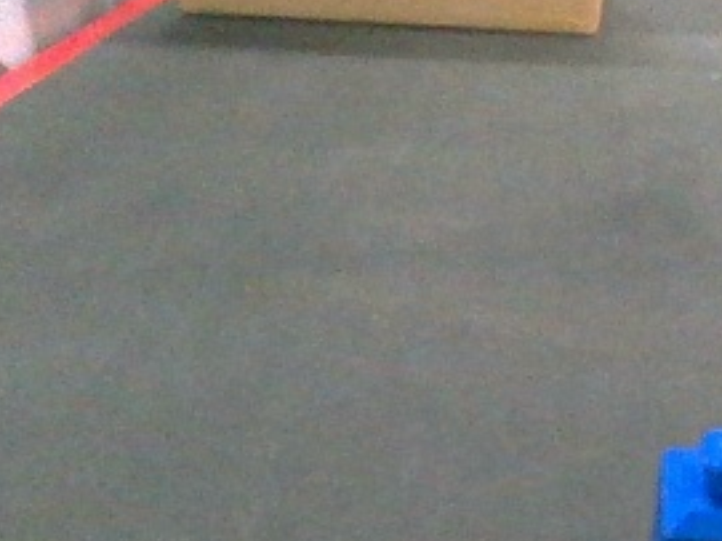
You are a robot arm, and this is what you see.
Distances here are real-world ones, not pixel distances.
**How far is pixel <331, 430> to pixel <651, 467>?**
148 mm.

**How far back from the lens is pixel <699, 43>?**
1117 mm.

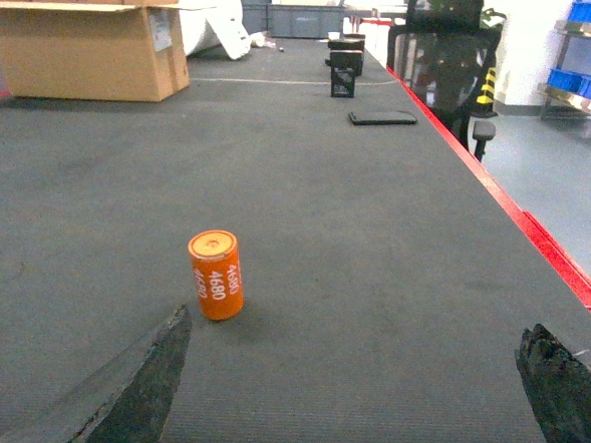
**How far is pixel <475, 382> to the orange cylindrical cap @ <217, 275>?**
248 mm.

**How far back from the lens is the orange cylindrical cap @ <217, 275>?**
372 mm.

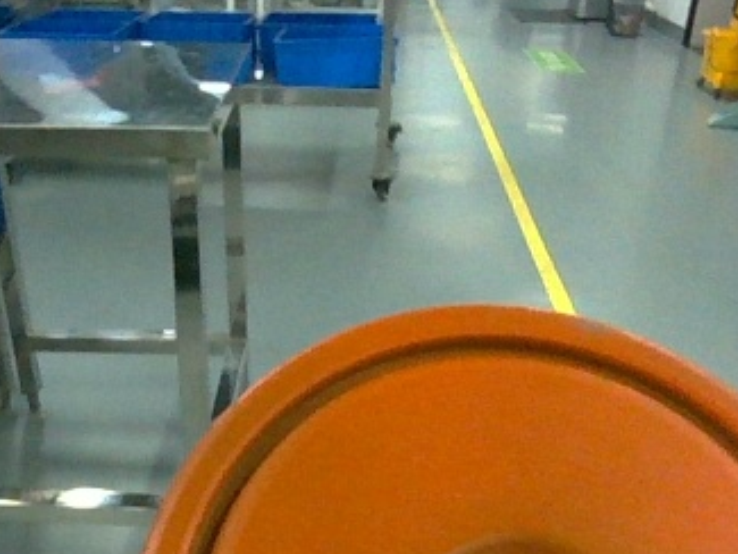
**How far is pixel <17, 353> to pixel <341, 359>?**
1953 mm.

**How far back from the lens is pixel <221, 87>?**
1352 mm.

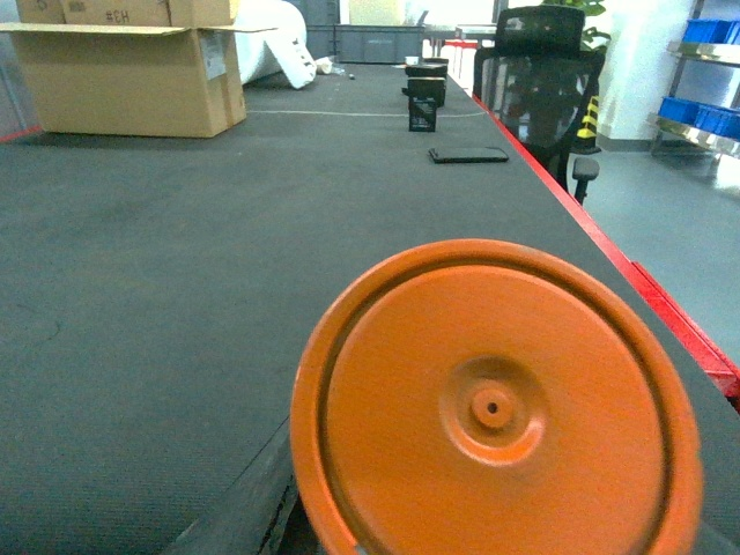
**How far is the orange cap @ <497, 406> to pixel <657, 376>?**
22 mm.

**How far back from the lens is the orange cap @ <497, 406>?**
67 mm.

